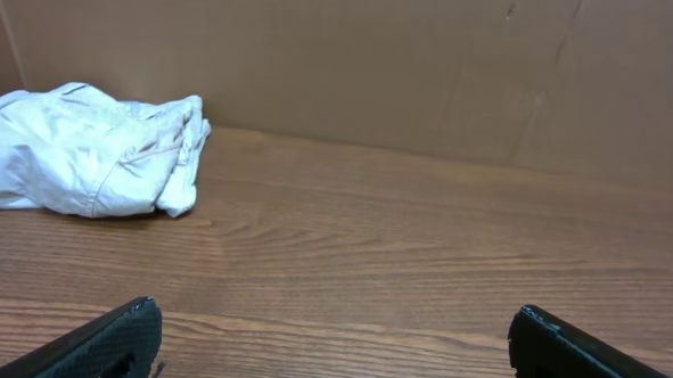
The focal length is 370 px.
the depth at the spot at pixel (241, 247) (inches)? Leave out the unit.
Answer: 14.4
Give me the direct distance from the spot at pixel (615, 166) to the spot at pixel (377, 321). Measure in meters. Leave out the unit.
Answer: 0.625
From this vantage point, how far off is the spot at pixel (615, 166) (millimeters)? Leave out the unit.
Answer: 678
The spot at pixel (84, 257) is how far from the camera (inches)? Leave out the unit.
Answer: 12.6
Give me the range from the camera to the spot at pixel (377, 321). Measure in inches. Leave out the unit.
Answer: 12.4
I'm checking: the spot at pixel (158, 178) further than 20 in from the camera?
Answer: Nope.
